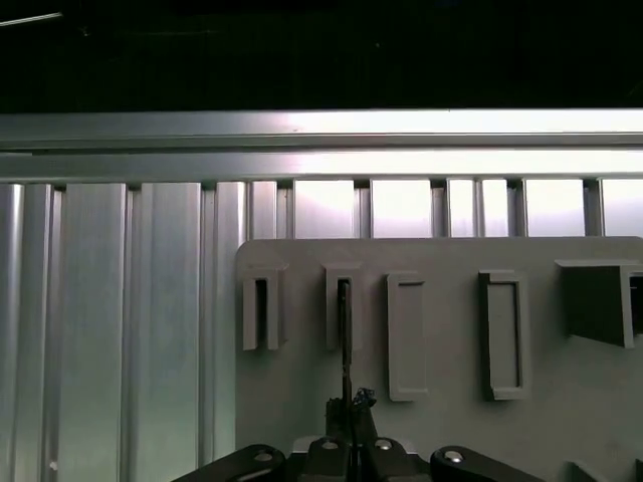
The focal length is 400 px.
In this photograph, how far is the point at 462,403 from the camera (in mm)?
191

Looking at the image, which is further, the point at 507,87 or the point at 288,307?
the point at 507,87

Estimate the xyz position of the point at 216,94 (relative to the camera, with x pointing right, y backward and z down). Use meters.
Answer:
(-0.254, -0.970, -0.371)

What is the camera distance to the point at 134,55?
968 mm

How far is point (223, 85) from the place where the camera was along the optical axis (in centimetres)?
96.8

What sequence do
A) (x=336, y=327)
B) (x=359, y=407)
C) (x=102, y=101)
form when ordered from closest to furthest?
1. (x=359, y=407)
2. (x=336, y=327)
3. (x=102, y=101)

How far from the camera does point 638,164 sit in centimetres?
20.4

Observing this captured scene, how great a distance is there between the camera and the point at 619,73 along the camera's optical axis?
98.1cm

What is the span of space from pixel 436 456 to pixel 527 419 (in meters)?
0.113

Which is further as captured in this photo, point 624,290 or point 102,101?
point 102,101

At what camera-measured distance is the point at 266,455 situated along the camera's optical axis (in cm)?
10.3

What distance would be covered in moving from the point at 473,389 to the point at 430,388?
0.021m

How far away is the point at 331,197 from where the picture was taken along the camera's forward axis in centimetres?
20.3

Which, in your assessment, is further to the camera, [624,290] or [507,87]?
[507,87]

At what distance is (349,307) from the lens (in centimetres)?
17.0

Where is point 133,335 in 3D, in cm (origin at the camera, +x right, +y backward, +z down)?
(-9.4, -19.9, 4.5)

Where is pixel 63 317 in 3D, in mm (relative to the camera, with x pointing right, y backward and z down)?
(-130, -200, 36)

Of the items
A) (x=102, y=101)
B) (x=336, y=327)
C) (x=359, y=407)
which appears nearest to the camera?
(x=359, y=407)

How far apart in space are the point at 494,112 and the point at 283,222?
0.122 meters

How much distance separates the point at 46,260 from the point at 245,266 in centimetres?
10.4

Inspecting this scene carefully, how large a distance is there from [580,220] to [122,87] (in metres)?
1.047

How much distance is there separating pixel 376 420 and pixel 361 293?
62mm

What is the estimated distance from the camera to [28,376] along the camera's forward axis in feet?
0.653
